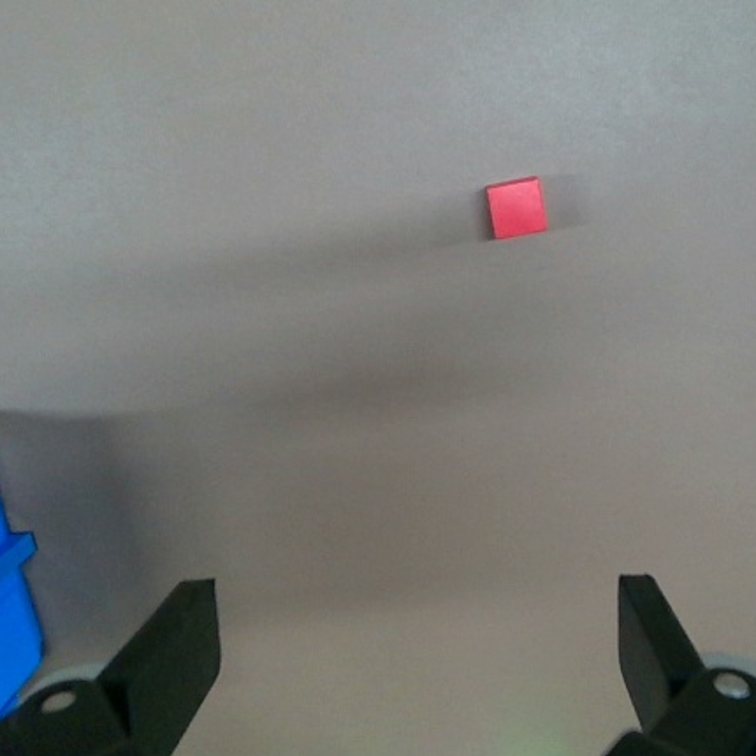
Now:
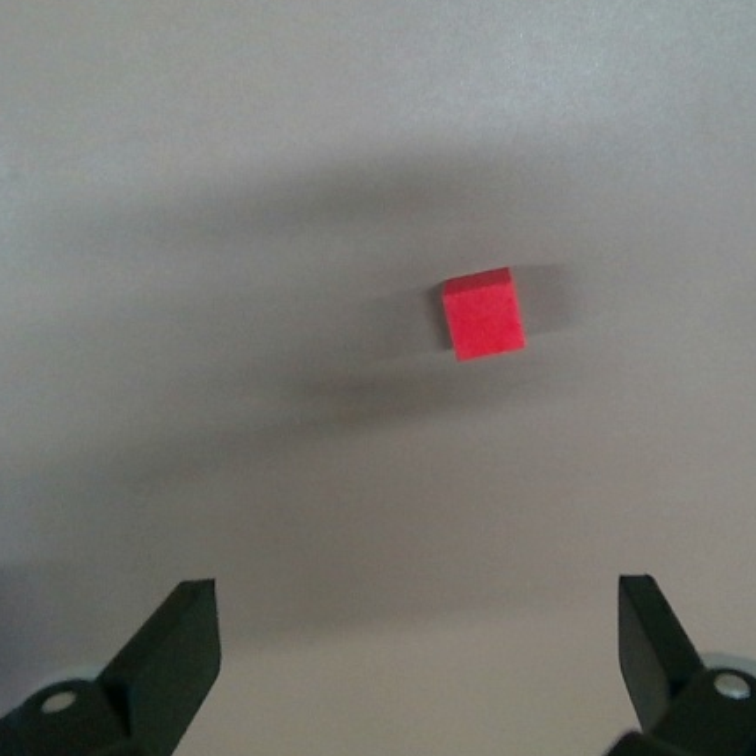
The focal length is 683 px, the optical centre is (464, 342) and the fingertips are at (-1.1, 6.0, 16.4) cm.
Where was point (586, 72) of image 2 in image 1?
[597, 30]
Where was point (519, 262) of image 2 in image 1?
[545, 173]
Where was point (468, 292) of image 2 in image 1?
[506, 188]
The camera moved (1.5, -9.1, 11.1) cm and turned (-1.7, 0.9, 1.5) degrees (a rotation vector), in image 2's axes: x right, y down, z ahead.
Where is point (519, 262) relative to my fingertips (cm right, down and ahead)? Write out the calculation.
Match in image 1: (545, 173)
Lens distortion: small
Corrected for the turn = (545, 173) rotated by (1.7, -0.9, -1.5) degrees = (530, 150)
Shift in y = 150 - 262 = -112 px
Pixels from centre = 150 - 342 = -192 px
Depth = (focal length × move down - pixels from centre × move ahead) / shift = (683 × (-9.1) - (-192) × 11.1) / (-112) = (-6215.3 - (-2131.2)) / (-112) = -4084.1 / (-112) = 36.5 cm
Right of the camera = (x - centre x) × depth / focal length = (519 - 464) × 36.5 / 683 = 2.9 cm
Down from the camera = (y - centre y) × depth / focal length = (262 - 342) × 36.5 / 683 = -4.3 cm
Offset = (right, down, depth) - fingertips = (2.9, -4.3, 36.5) - (-1.1, 6.0, 16.4) = (4.0, -10.3, 20.1) cm
If I closed now, would that point be between the fingertips? no
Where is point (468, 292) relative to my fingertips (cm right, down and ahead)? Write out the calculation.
Match in image 1: (506, 188)
Lens distortion: small
Corrected for the turn = (506, 188) rotated by (1.7, -0.9, -1.5) degrees = (491, 166)
Shift in y = 166 - 292 = -126 px
Pixels from centre = 166 - 342 = -176 px
Depth = (focal length × move down - pixels from centre × move ahead) / shift = (683 × (-9.1) - (-176) × 11.1) / (-126) = (-6215.3 - (-1953.6)) / (-126) = -4261.7 / (-126) = 33.8 cm
Right of the camera = (x - centre x) × depth / focal length = (468 - 464) × 33.8 / 683 = 0.2 cm
Down from the camera = (y - centre y) × depth / focal length = (292 - 342) × 33.8 / 683 = -2.5 cm
Offset = (right, down, depth) - fingertips = (0.2, -2.5, 33.8) - (-1.1, 6.0, 16.4) = (1.3, -8.5, 17.4) cm
If I closed now, would that point be between the fingertips? no
